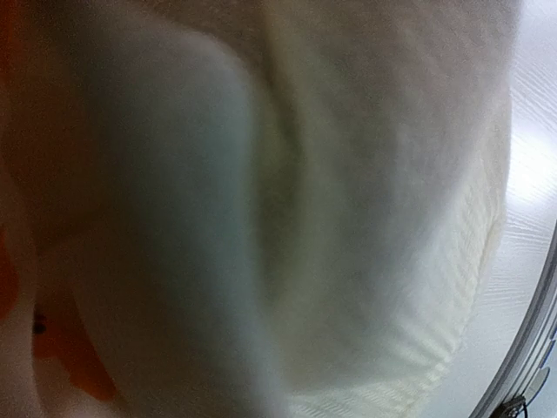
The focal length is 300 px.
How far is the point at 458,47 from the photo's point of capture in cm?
14.9

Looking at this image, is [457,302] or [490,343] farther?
[490,343]

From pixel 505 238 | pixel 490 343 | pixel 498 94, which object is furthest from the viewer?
pixel 490 343

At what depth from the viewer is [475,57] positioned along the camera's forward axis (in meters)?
0.153

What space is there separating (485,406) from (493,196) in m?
0.284

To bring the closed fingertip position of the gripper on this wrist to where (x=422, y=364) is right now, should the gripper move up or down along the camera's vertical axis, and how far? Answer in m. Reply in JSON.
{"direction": "down", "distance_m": 0.081}

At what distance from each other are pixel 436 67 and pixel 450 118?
0.035 metres

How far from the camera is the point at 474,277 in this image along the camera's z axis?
0.190m

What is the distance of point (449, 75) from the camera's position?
15.8 centimetres

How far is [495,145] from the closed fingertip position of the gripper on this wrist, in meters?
0.207

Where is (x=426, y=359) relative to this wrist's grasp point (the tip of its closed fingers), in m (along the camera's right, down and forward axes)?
(0.130, 0.076, 0.106)

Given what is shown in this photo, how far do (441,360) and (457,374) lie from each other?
1.67 inches

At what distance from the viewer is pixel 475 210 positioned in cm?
17.8

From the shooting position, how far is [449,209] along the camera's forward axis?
6.89 inches

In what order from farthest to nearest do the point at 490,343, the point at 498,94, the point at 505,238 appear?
the point at 490,343 → the point at 505,238 → the point at 498,94

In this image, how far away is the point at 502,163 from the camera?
0.576ft

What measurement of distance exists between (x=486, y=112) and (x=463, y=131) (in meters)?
0.029

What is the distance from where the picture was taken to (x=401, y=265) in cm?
17.7

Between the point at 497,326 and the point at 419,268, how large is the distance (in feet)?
0.479

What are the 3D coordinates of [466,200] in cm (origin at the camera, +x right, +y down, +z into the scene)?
(13.7, -0.2, 17.5)

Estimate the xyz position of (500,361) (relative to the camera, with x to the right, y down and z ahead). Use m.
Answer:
(0.259, 0.177, 0.230)

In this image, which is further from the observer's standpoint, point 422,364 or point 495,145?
point 422,364

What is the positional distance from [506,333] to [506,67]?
10.02 inches

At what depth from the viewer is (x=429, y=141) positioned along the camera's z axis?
0.167 meters

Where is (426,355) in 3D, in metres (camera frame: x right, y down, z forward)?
(0.128, 0.124, 0.198)
